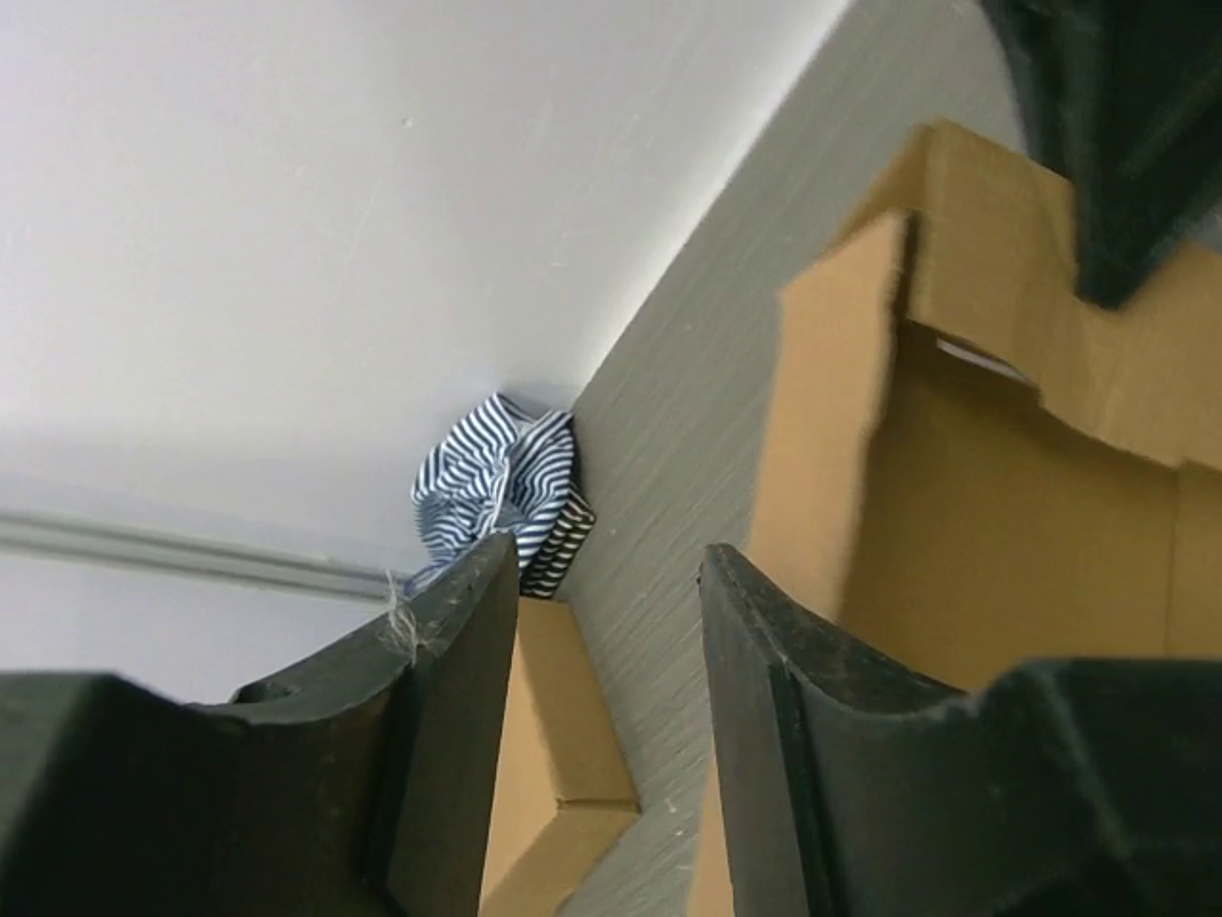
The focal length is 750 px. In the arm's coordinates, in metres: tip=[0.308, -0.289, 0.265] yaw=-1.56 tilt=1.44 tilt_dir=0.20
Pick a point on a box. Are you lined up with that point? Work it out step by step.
Box: pixel (990, 488)
Going straight down, the gripper lands at: (1135, 683)
Error right in the picture ≈ 0.013 m (measured in the arm's xy plane; from this camera angle, the point appears left of the landing spot)
Error up in the picture ≈ 0.046 m
Picture right, in the arm's axes = (cos(yaw), sin(yaw)) = (cos(-1.56), sin(-1.56)) = (0.011, -1.000)
Picture up, in the arm's axes = (-sin(yaw), cos(yaw)) = (1.000, 0.011)
Move = error right * picture right + error up * picture up = 0.013 * (0.011, -1.000) + 0.046 * (1.000, 0.011) = (0.046, -0.012) m
New position = tip + move = (0.308, -0.289) + (0.046, -0.012) = (0.354, -0.301) m
Length of the move = sqrt(0.046^2 + (-0.012)^2) = 0.048 m
Lined up (within 0.02 m)? 0.048 >= 0.02, so no
